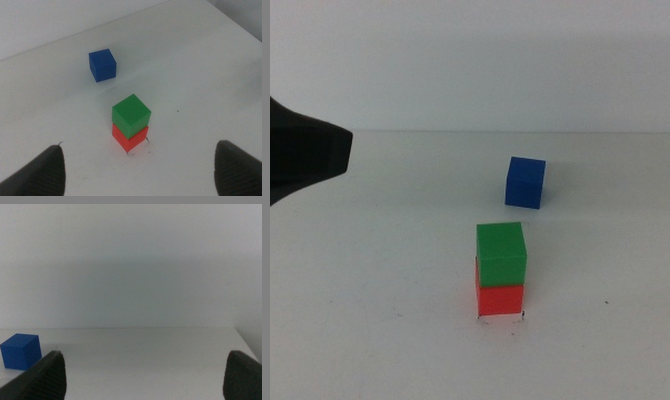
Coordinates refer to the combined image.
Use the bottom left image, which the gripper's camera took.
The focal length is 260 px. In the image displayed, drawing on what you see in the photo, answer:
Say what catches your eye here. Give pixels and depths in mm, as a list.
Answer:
- blue cube (21, 351): 480 mm

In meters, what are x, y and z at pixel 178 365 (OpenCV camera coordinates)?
(0.091, 0.121, 0.506)

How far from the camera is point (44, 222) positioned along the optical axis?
59.7 cm

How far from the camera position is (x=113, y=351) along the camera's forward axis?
1.841ft

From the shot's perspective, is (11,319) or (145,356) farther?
(11,319)

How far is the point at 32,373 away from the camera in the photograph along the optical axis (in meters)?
0.093

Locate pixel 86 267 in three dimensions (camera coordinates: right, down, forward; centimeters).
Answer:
(-10.6, -8.3, 62.7)

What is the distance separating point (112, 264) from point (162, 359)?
249mm

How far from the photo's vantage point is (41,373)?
0.093 meters

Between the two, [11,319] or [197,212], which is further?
[11,319]

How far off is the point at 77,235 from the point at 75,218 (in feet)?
0.116

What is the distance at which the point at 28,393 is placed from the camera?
0.081 metres

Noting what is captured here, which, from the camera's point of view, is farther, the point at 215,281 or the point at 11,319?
the point at 11,319

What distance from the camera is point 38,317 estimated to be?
0.674 meters

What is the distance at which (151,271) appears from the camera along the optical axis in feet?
2.044

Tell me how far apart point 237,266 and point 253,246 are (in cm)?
5.4

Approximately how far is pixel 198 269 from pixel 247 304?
147mm

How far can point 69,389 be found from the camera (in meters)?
0.441
